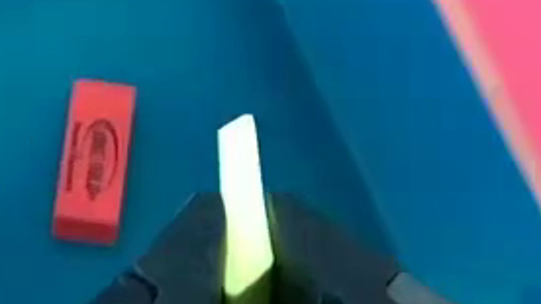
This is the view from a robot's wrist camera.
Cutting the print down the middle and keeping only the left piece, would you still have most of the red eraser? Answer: yes
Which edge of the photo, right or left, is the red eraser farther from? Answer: right
